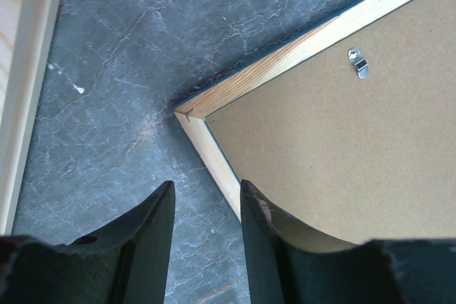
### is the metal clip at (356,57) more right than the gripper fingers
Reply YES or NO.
YES

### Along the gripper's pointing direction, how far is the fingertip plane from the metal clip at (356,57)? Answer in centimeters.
9.2cm

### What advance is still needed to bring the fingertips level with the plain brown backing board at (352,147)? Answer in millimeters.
57mm

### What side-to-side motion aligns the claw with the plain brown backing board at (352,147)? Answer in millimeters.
right 113mm

